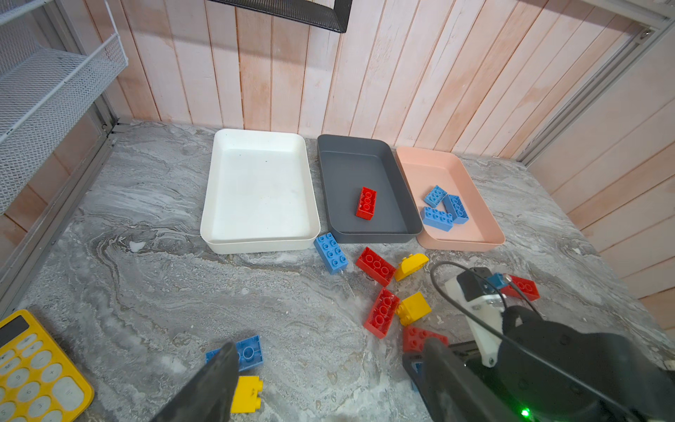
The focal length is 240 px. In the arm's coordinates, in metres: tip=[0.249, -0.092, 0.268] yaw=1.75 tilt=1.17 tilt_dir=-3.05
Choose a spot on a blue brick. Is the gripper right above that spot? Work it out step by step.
Blue brick: pixel (329, 249)
Spot straight below the gripper: (288, 405)
Offset right in the picture ≈ 0.049 m
Offset up in the picture ≈ 0.202 m
Picture right, in the arm's axes = (cos(yaw), sin(yaw)) = (cos(1.75), sin(1.75)) = (-0.178, 0.984)
Picture up, in the arm's axes = (-sin(yaw), cos(yaw)) = (-0.984, -0.178)
Move = offset right × picture right + offset up × picture up = 0.049 × (-0.178, 0.984) + 0.202 × (-0.984, -0.178) = (-0.207, 0.012) m
Goal = tip + move = (0.249, -0.092) + (-0.207, 0.012) = (0.042, -0.080) m
Length of the move = √((-0.207)² + 0.012²) = 0.207 m
Lined up (within 0.02 m)? 0.207 ≥ 0.02, so no
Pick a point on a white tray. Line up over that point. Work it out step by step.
White tray: pixel (261, 214)
Spot straight below the gripper: (288, 405)
Offset right in the picture ≈ -0.076 m
Offset up in the picture ≈ 0.268 m
Picture right, in the arm's axes = (cos(yaw), sin(yaw)) = (cos(1.75), sin(1.75)) = (-0.178, 0.984)
Picture up, in the arm's axes = (-sin(yaw), cos(yaw)) = (-0.984, -0.178)
Move = offset right × picture right + offset up × picture up = -0.076 × (-0.178, 0.984) + 0.268 × (-0.984, -0.178) = (-0.250, -0.122) m
Goal = tip + move = (0.249, -0.092) + (-0.250, -0.122) = (-0.001, -0.214) m
Length of the move = √((-0.250)² + (-0.122)²) = 0.278 m
Lined up before the move (within 0.02 m)? 0.278 ≥ 0.02, so no
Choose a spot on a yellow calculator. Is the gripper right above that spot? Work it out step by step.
Yellow calculator: pixel (64, 391)
Spot straight below the gripper: (288, 405)
Offset right in the picture ≈ -0.236 m
Offset up in the picture ≈ 0.010 m
Picture right, in the arm's axes = (cos(yaw), sin(yaw)) = (cos(1.75), sin(1.75)) = (-0.178, 0.984)
Picture up, in the arm's axes = (-sin(yaw), cos(yaw)) = (-0.984, -0.178)
Move = offset right × picture right + offset up × picture up = -0.236 × (-0.178, 0.984) + 0.010 × (-0.984, -0.178) = (0.032, -0.234) m
Goal = tip + move = (0.249, -0.092) + (0.032, -0.234) = (0.281, -0.326) m
Length of the move = √(0.032² + (-0.234)²) = 0.236 m
Lined up (within 0.02 m)? 0.236 ≥ 0.02, so no
